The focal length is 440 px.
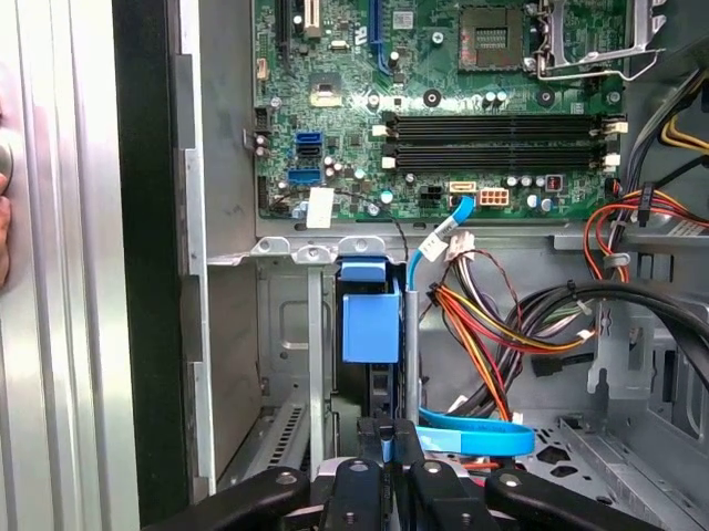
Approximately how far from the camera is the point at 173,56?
14.9 centimetres

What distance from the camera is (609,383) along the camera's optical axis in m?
0.26

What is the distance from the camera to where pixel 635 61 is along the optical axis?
27.0cm

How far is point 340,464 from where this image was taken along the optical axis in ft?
0.38

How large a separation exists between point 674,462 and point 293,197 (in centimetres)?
27.9

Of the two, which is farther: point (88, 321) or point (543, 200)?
point (88, 321)

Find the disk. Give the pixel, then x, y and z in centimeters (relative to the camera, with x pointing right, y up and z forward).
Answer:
(370, 315), at (0.6, -1.7, 16.6)

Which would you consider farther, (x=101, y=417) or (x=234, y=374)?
(x=101, y=417)

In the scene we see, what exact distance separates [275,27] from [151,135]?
0.19 meters

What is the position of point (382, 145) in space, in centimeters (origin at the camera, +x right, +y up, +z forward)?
(1.8, 8.0, 28.0)

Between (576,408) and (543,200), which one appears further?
(576,408)

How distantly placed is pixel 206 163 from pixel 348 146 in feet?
0.35

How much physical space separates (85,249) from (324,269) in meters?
0.25

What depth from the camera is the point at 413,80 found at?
0.29 m

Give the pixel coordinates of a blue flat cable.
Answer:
[476,433]

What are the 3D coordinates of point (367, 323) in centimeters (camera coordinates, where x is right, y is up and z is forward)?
(0.5, -2.0, 16.6)

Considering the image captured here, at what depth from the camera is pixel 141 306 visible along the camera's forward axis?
0.502ft

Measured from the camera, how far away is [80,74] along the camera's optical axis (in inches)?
12.58

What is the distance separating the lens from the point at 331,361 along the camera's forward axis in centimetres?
17.6
